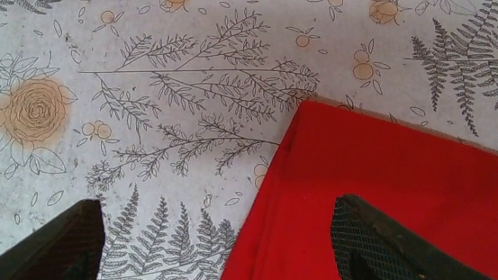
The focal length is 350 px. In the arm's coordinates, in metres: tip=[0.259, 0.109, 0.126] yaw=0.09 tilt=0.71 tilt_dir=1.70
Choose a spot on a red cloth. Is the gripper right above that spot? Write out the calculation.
Red cloth: at (390, 175)
Going straight down, the gripper lands at: (224, 196)
Offset right in the image: about 0.094 m
Offset up in the image: about 0.011 m
Image right, in the arm's axes = (cos(yaw), sin(yaw)) = (cos(0.09), sin(0.09)) = (0.996, 0.090)
Image up, in the arm's axes = (-sin(yaw), cos(yaw)) = (-0.090, 0.996)
Move = offset right * image right + offset up * image up = 0.094 * (0.996, 0.090) + 0.011 * (-0.090, 0.996) = (0.093, 0.019) m
New position = tip + move = (0.259, 0.109) + (0.093, 0.019) = (0.352, 0.128) m
Length of the move = sqrt(0.093^2 + 0.019^2) = 0.095 m
Lined up (within 0.02 m)? 0.095 >= 0.02, so no
